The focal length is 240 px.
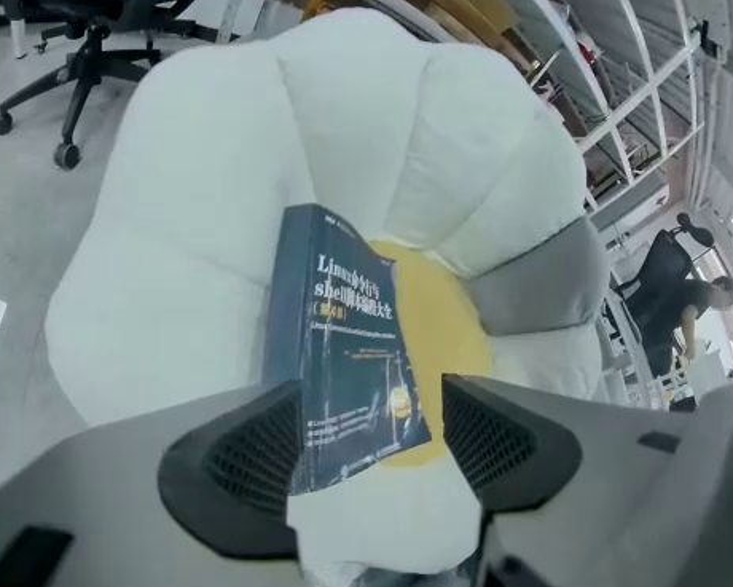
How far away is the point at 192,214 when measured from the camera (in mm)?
142

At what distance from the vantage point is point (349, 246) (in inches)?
10.05

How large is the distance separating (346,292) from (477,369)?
1.020 ft

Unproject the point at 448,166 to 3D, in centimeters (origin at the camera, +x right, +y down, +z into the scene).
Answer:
(13.1, -19.8, 33.4)

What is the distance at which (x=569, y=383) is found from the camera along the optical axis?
0.368m

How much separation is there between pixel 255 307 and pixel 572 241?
555mm

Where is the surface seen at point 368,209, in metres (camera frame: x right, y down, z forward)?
(0.003, -0.129, 0.356)

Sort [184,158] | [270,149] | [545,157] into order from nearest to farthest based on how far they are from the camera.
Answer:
[184,158] < [270,149] < [545,157]

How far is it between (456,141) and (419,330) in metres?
0.305

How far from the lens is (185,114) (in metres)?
0.126

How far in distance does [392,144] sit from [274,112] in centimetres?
17.5

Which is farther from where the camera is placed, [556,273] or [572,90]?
[572,90]

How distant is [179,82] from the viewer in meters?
0.113

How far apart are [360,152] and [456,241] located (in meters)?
0.263

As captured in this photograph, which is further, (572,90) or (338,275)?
(572,90)

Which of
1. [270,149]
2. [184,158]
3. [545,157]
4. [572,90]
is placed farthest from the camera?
[572,90]

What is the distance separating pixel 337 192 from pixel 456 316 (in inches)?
12.18

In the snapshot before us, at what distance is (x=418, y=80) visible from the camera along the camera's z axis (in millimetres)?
253

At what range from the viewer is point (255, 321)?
0.639 feet

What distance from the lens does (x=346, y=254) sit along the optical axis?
9.81 inches

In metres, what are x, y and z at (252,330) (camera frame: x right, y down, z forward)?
(-0.094, 0.033, 0.192)

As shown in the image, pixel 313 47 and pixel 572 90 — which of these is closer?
pixel 313 47

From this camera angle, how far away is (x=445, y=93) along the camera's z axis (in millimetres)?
269
